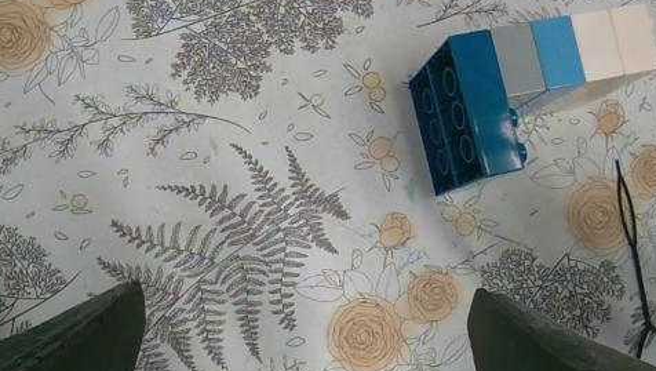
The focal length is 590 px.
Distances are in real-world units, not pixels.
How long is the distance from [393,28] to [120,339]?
9.68 inches

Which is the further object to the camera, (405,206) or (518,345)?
(405,206)

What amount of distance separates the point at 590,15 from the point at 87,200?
25.3cm

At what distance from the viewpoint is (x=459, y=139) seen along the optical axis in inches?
11.07

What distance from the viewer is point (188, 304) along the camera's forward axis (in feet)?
0.96

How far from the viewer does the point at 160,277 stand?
0.29 meters

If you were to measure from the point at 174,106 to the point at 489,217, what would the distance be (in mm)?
176

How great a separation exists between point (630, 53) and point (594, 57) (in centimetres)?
1.8

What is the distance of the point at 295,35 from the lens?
321mm

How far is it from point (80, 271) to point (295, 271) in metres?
0.11

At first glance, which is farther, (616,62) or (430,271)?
(430,271)

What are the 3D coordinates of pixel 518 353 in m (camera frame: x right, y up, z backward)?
(0.037, -0.033, -0.115)

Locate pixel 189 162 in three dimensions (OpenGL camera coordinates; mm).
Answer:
(-71, 12, -303)

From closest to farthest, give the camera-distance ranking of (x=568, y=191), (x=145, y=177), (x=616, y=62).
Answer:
1. (x=616, y=62)
2. (x=145, y=177)
3. (x=568, y=191)

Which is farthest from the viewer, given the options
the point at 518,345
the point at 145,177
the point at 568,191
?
the point at 568,191

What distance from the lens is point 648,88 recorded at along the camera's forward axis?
0.35 meters

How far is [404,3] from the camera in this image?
1.091ft

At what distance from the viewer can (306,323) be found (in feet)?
0.98

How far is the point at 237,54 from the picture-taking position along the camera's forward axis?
0.32 metres

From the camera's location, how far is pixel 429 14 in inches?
13.13

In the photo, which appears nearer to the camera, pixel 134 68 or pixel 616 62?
pixel 616 62

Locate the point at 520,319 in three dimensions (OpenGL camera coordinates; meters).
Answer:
(0.038, -0.027, -0.117)

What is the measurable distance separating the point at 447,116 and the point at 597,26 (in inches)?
3.00
